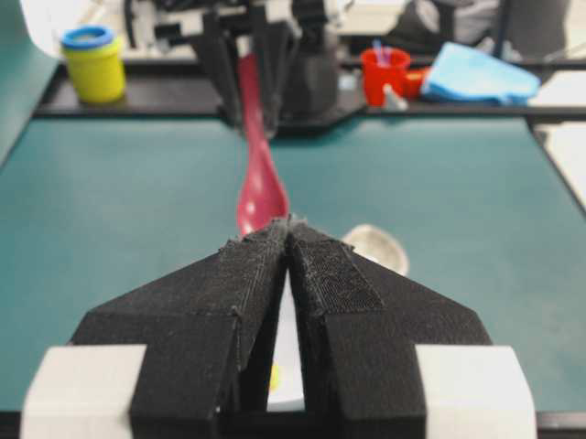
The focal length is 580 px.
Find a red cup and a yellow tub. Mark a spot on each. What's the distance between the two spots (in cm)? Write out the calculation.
Red cup: at (384, 74), depth: about 80.6 cm
Yellow tub: at (94, 62), depth: about 77.8 cm
Difference across the image: about 39.2 cm
Depth difference = 80.6 - 77.8 = 2.8 cm
Distance = sqrt(difference across the image^2 + depth difference^2) = sqrt(39.2^2 + 2.8^2) = 39.3 cm
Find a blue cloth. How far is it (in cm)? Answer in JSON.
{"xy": [476, 77], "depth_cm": 85.8}
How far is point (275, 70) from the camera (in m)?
0.319
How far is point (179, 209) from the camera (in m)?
0.612
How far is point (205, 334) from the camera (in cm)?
6.0
